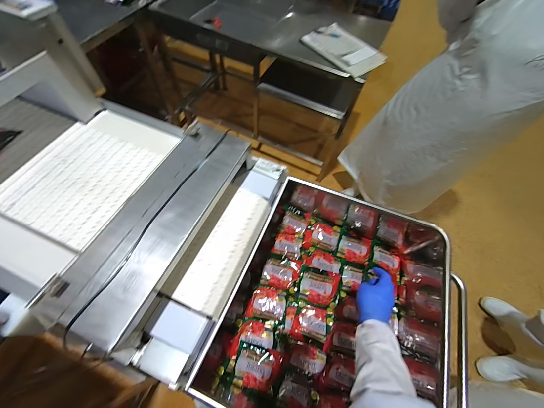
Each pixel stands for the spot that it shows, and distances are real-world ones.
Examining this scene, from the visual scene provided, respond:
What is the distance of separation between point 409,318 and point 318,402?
43.1cm

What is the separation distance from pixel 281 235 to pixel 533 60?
0.821 meters

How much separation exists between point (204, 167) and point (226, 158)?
5.4cm

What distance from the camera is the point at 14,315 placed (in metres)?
0.457

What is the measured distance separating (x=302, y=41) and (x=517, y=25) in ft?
2.462

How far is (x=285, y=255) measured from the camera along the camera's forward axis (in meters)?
0.886

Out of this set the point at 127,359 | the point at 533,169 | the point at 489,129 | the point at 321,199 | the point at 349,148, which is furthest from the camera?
the point at 533,169

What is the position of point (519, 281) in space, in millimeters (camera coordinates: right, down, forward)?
(1422, 445, 1321)

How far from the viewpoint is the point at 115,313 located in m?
0.377

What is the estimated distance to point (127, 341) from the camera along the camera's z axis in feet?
1.297

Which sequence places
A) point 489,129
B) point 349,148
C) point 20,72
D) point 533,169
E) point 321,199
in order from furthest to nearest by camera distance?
1. point 533,169
2. point 349,148
3. point 321,199
4. point 489,129
5. point 20,72

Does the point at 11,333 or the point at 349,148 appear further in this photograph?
the point at 349,148

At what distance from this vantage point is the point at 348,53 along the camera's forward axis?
3.273 ft

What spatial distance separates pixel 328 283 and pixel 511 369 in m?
1.149

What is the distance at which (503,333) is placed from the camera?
1225 mm

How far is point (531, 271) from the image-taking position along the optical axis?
139.7 centimetres

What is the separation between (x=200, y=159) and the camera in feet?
1.721

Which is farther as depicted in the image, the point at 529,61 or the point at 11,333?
the point at 529,61

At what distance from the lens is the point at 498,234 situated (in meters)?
1.502

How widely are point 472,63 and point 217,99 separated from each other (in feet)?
5.466

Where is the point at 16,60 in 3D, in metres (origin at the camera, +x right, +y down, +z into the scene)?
(-0.567, -0.320, 0.508)

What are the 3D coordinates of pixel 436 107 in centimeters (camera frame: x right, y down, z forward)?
(51.8, -30.3, 72.2)

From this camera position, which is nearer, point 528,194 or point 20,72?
point 20,72
